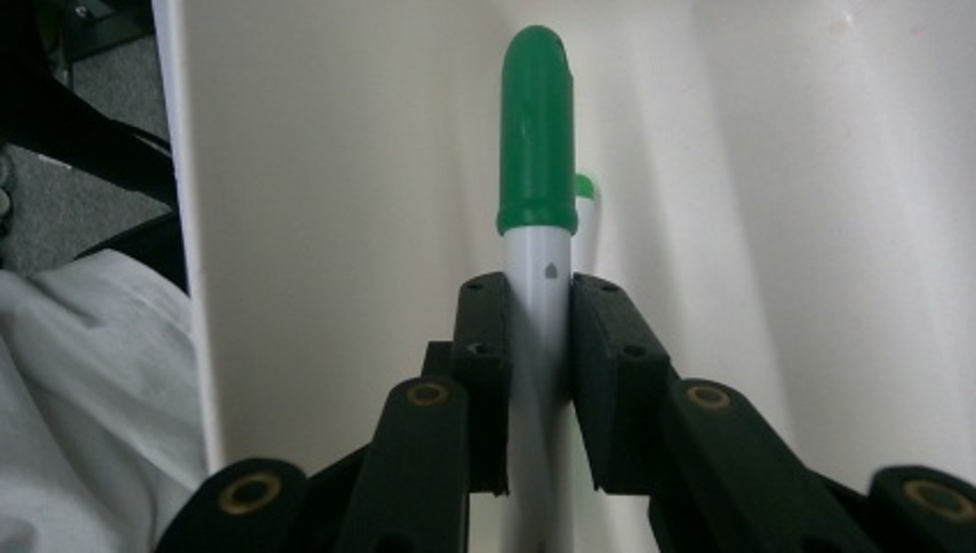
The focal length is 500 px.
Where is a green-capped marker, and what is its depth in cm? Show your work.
Location: (537, 77)
Opposite edges: (502, 130), (571, 128)
Span in pixels = √((571 - 502)² + (130 - 128)²) = 69 px
True span ≈ 1.5 cm
Depth = focal length × true span / span in pixels = 500 × 1.5 / 69 = 10.9 cm
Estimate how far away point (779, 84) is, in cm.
18.5
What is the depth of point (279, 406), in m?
0.068
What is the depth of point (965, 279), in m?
0.164
